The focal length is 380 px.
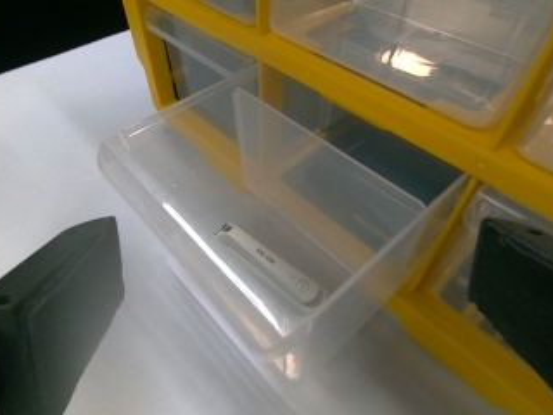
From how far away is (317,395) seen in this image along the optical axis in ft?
0.623

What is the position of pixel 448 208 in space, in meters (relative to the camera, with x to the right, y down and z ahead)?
(0.068, 0.000, 0.152)

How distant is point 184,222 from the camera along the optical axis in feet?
0.441

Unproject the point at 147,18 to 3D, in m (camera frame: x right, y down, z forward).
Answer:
(-0.091, -0.134, 0.260)

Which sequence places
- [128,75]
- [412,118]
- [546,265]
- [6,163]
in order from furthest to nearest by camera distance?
[128,75] > [6,163] > [412,118] > [546,265]

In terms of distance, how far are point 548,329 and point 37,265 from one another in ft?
0.300

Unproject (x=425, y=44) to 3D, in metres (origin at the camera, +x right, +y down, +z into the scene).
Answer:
(0.054, -0.059, 0.137)

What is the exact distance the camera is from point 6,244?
247 millimetres

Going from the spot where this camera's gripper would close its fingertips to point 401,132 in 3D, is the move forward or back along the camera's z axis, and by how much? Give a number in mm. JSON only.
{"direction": "forward", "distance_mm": 41}

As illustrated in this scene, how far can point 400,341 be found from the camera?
209 millimetres

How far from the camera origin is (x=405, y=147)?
7.20 inches

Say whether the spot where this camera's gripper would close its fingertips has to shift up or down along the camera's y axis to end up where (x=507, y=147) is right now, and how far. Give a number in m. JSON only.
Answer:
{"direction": "up", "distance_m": 0.027}

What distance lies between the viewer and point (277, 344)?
0.355 feet

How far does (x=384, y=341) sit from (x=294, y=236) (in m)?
0.085

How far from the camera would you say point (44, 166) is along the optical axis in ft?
0.979

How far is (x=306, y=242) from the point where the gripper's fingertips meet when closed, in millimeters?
140

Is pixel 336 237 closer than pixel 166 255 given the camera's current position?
Yes

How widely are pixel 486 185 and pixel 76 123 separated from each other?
334 millimetres

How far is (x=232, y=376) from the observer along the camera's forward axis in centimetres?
19.5

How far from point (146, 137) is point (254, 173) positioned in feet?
0.249

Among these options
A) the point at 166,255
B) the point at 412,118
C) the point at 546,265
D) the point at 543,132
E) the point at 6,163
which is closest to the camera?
the point at 546,265

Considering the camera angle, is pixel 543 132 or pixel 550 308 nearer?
pixel 550 308

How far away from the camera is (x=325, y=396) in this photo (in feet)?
0.621

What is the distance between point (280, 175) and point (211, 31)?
9.1cm

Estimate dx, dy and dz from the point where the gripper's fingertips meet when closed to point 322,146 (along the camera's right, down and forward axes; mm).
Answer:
(16, -34, 56)

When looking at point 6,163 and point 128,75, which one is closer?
point 6,163
